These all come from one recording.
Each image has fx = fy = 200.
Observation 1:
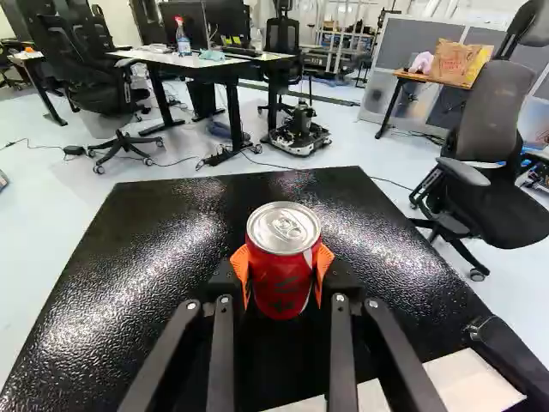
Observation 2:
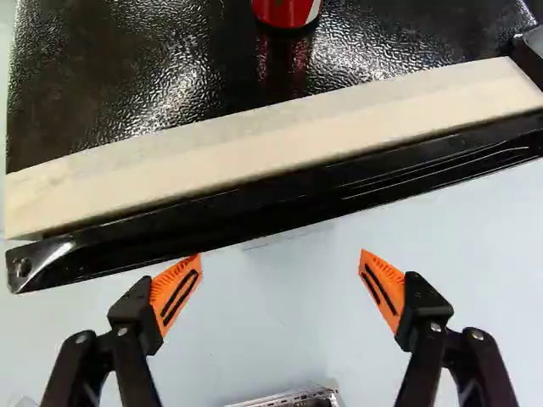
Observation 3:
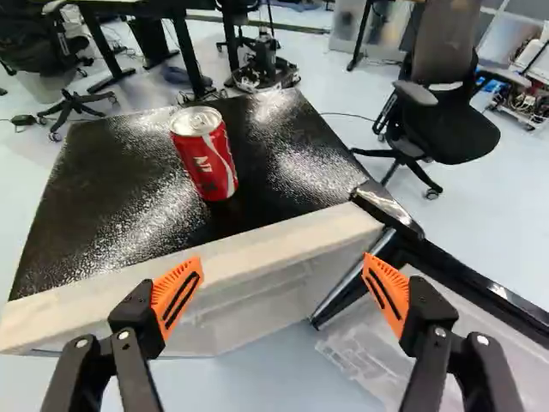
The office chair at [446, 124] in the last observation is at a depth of 103.8 centimeters.
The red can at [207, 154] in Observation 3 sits 23.2 centimeters from the camera.
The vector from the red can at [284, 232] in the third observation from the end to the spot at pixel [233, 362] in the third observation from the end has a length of 9.4 centimeters.
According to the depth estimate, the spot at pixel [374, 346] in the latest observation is 40.0 centimeters from the camera.
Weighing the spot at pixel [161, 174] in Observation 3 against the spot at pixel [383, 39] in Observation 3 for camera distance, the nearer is the spot at pixel [161, 174] in Observation 3.
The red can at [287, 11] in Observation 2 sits 15.2 centimeters from the camera.
